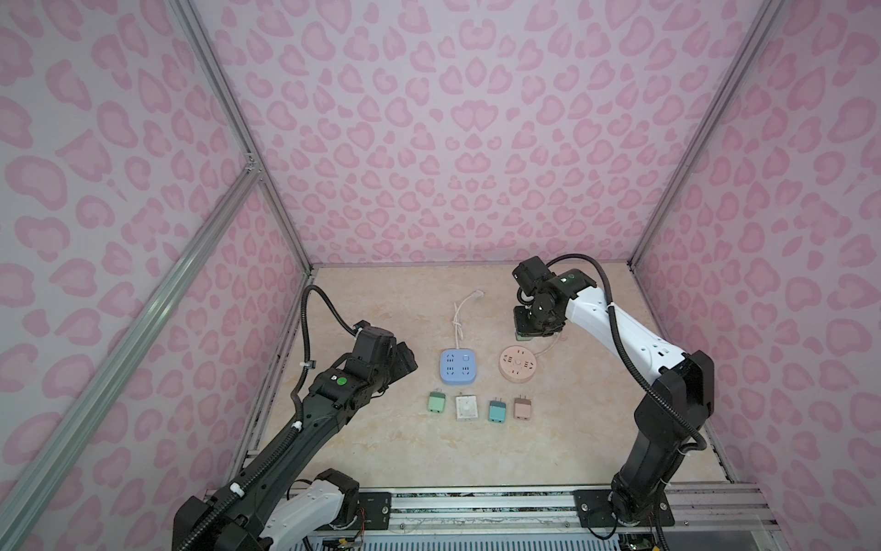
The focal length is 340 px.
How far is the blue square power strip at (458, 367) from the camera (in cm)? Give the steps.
Opposite edges: (458, 349), (458, 385)
Actual size ≈ 9.8 cm
Size in pixels = 385 - 349 = 36 px
Distance from the camera = focal length · actual size / size in pixels = 340 · 9.8 / 36 = 92.6 cm
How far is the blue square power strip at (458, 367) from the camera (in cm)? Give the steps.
Opposite edges: (440, 367), (476, 367)
Actual size ≈ 10.0 cm
Size in pixels = 476 - 440 = 36 px
Distance from the camera = focal length · actual size / size in pixels = 340 · 10.0 / 36 = 94.4 cm
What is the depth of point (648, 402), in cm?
47.9
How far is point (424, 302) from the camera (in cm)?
112.7
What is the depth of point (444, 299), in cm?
114.1
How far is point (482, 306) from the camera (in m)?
1.109
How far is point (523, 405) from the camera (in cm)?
88.4
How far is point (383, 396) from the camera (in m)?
0.692
